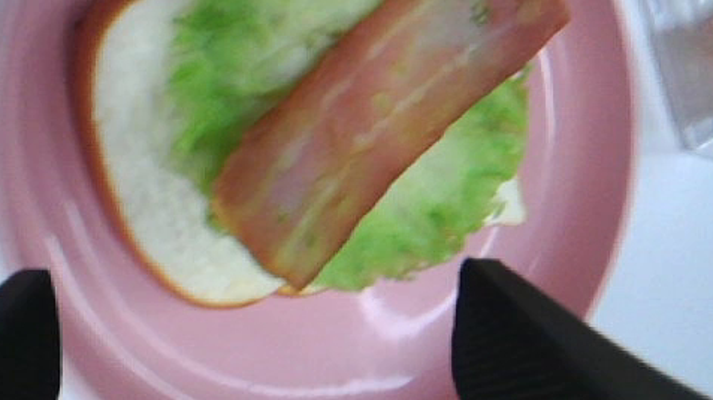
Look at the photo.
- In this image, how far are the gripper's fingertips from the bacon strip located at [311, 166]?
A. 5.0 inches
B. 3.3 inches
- B
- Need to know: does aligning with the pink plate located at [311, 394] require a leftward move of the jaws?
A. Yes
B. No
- B
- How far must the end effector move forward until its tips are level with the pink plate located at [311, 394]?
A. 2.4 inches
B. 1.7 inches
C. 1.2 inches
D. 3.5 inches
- D
